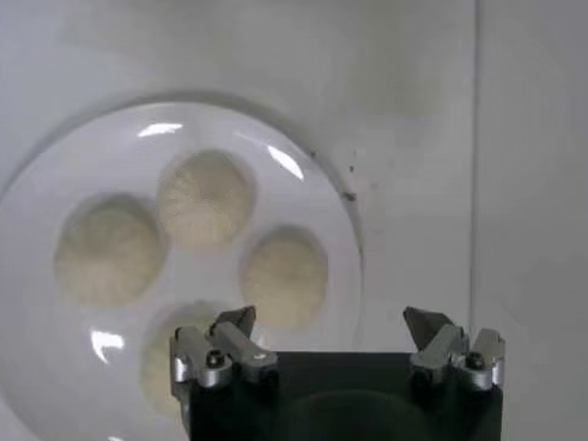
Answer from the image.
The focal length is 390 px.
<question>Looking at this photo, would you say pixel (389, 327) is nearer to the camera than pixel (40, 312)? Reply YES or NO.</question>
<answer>NO</answer>
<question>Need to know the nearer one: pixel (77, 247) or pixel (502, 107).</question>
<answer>pixel (77, 247)</answer>
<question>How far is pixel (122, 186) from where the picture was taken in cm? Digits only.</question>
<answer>34.9</answer>
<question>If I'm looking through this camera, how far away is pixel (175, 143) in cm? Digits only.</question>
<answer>35.8</answer>
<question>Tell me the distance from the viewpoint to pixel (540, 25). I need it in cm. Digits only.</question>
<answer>38.7</answer>
